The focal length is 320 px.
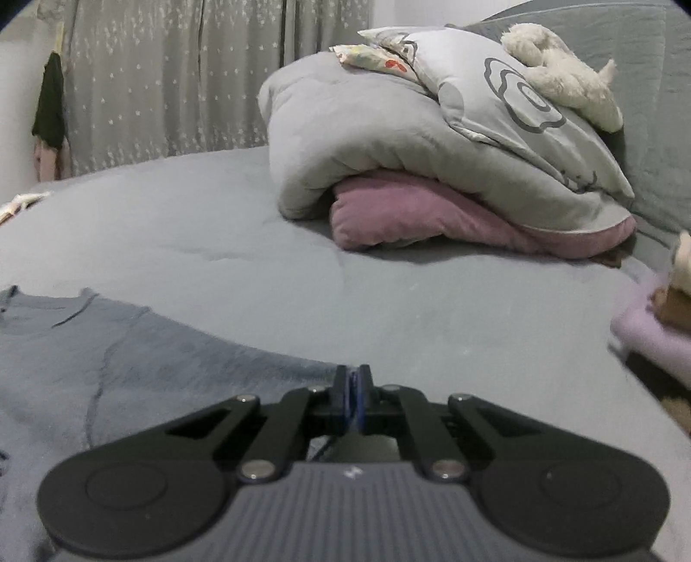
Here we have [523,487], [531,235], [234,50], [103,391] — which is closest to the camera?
[523,487]

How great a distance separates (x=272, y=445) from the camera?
66 millimetres

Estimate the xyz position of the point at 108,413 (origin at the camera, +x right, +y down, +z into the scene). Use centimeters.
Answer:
(-13.8, 6.5, 13.5)

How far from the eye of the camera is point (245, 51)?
1.569 m

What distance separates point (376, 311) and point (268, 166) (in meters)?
0.701

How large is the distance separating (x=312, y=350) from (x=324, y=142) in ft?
0.817

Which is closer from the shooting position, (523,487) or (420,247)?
(523,487)

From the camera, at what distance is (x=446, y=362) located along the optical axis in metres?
0.216

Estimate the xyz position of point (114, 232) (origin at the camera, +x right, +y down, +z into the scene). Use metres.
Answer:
(-0.389, -0.108, 0.412)

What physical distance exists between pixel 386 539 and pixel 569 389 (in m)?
0.215

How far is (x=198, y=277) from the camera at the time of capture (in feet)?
0.996

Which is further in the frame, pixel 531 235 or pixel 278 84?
pixel 278 84

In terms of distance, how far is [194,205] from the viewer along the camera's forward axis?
20.02 inches

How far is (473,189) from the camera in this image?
0.337 m

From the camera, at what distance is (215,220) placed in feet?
1.449

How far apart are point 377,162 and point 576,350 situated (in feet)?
0.906

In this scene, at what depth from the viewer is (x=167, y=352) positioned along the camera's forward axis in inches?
7.43

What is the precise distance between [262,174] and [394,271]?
1.784ft

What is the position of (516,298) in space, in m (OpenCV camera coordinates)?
(0.161, 0.000, 0.289)

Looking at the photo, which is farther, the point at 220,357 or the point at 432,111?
the point at 432,111

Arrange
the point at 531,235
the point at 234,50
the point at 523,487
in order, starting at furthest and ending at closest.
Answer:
1. the point at 234,50
2. the point at 531,235
3. the point at 523,487

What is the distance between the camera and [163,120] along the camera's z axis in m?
1.658

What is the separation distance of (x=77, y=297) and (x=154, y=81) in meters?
2.175
